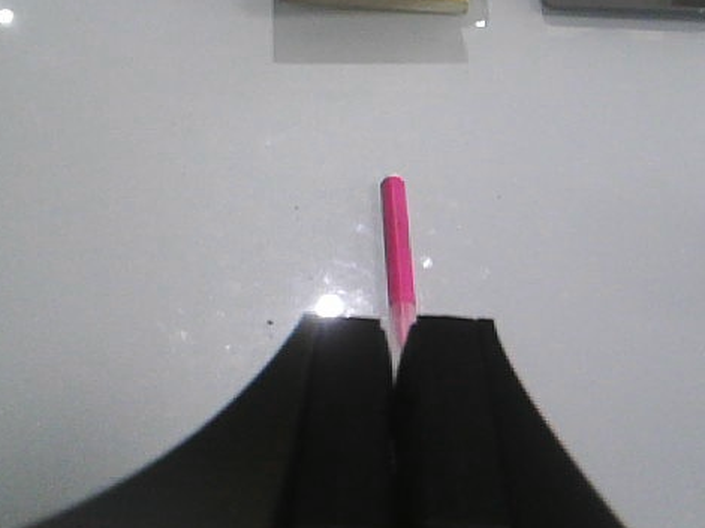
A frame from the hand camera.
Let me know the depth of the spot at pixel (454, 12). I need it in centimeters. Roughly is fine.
Close to 58 cm.
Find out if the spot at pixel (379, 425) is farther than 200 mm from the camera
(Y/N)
N
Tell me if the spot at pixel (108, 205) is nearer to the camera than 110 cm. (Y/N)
Y
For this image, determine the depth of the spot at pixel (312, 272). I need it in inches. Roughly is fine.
Somewhere near 17 in.
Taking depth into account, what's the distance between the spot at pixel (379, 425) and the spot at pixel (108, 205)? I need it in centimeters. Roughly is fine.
Best guess: 41 cm.
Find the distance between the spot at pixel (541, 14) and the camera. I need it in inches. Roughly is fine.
About 23 in.
